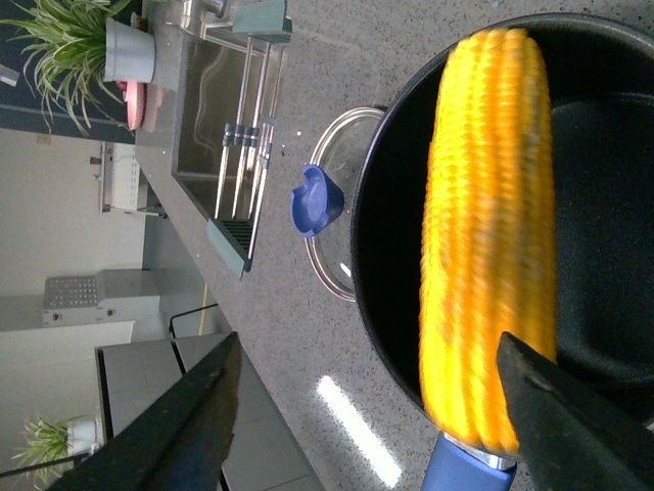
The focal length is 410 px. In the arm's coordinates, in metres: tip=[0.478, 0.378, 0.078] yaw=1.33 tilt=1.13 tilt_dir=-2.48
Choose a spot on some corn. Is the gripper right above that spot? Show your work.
Corn: at (488, 281)
Spot straight below the gripper: (525, 327)
Offset right in the image ~ -0.008 m
Offset up in the image ~ 0.016 m
Image right, in the arm's axes = (cos(yaw), sin(yaw)) = (cos(1.33), sin(1.33)) = (0.238, 0.971)
Image up, in the arm's axes = (-sin(yaw), cos(yaw)) = (-0.971, 0.238)
Move = offset right * image right + offset up * image up = -0.008 * (0.238, 0.971) + 0.016 * (-0.971, 0.238) = (-0.017, -0.004) m
Target = tip + move = (0.478, 0.378) + (-0.017, -0.004) = (0.461, 0.374) m
Length of the move = sqrt((-0.017)**2 + (-0.004)**2) = 0.017 m
Lined up (within 0.02 m)? 0.017 < 0.02, so yes
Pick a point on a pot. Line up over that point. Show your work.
Pot: at (598, 58)
Spot straight below the gripper: (525, 327)
Offset right in the image ~ 0.010 m
Offset up in the image ~ 0.101 m
Image right, in the arm's axes = (cos(yaw), sin(yaw)) = (cos(1.33), sin(1.33)) = (0.238, 0.971)
Image up, in the arm's axes = (-sin(yaw), cos(yaw)) = (-0.971, 0.238)
Move = offset right * image right + offset up * image up = 0.010 * (0.238, 0.971) + 0.101 * (-0.971, 0.238) = (-0.096, 0.034) m
Target = tip + move = (0.478, 0.378) + (-0.096, 0.034) = (0.382, 0.412) m
Length of the move = sqrt((-0.096)**2 + 0.034**2) = 0.102 m
Lined up already (within 0.02 m)? 0.102 >= 0.02, so no
